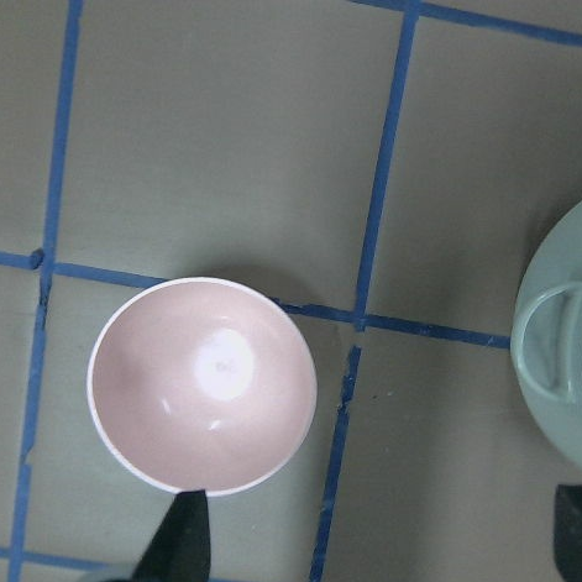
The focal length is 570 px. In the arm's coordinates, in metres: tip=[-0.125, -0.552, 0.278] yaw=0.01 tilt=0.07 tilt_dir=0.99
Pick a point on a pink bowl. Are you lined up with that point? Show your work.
Pink bowl: pixel (202, 376)
Going straight down, the gripper lands at: (337, 354)
Offset right in the image ≈ -0.103 m
Offset up in the image ≈ -0.013 m
Image right, in the arm's axes = (cos(yaw), sin(yaw)) = (cos(0.01), sin(0.01)) = (1.000, 0.010)
Image up, in the arm's axes = (-sin(yaw), cos(yaw)) = (-0.010, 1.000)
Move = offset right × image right + offset up × image up = -0.103 × (1.000, 0.010) + (-0.013) × (-0.010, 1.000) = (-0.103, -0.014) m
Goal = tip + move = (-0.125, -0.552) + (-0.103, -0.014) = (-0.228, -0.566) m
Distance to move = √((-0.103)² + (-0.014)²) = 0.104 m
Lined up (within 0.02 m)? 0.104 ≥ 0.02, so no
